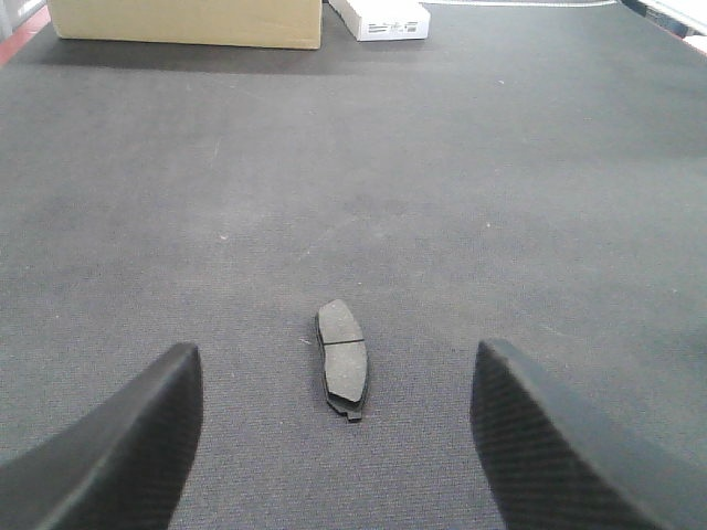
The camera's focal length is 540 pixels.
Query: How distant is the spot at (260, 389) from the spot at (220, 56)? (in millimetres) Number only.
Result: 690
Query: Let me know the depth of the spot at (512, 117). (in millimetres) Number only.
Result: 799
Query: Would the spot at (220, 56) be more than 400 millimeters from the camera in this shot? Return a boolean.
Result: true
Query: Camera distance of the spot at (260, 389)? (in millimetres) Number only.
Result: 402
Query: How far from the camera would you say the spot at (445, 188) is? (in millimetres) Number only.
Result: 635
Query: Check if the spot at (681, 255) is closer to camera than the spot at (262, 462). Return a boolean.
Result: false
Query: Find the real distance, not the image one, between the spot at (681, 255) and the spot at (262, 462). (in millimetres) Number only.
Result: 459
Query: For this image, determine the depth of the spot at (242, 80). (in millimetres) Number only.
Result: 856
